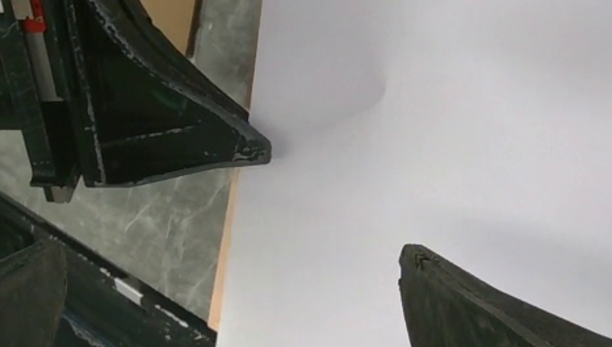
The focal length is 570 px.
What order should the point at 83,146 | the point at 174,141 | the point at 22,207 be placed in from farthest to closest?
the point at 22,207, the point at 174,141, the point at 83,146

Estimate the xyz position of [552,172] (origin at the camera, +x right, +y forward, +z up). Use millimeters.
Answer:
(109, 266, 0)

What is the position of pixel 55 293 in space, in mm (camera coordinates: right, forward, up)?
(-62, 135, -30)

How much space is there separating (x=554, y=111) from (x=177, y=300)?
10.67 inches

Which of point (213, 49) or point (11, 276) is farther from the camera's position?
point (213, 49)

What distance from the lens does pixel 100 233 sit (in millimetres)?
431

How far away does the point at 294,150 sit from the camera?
1.084 feet

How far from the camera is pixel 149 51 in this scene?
233 mm

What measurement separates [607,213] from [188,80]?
191mm

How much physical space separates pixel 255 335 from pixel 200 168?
148 millimetres

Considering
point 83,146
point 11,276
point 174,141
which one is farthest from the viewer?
point 174,141

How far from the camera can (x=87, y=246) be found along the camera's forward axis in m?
0.442

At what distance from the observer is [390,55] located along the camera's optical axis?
29.3cm

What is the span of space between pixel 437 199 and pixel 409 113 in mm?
45

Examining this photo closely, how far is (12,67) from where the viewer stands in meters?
0.203

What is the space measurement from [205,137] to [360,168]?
92 millimetres

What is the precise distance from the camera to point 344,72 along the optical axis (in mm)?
307

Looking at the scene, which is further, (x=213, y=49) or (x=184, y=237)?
(x=184, y=237)

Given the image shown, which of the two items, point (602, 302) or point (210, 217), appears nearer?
point (602, 302)

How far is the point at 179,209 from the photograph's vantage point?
38.4 centimetres

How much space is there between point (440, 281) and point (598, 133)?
0.562ft

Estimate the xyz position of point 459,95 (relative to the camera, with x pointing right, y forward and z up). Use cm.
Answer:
(7.2, 28.0, 3.7)

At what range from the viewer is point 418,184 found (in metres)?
0.297
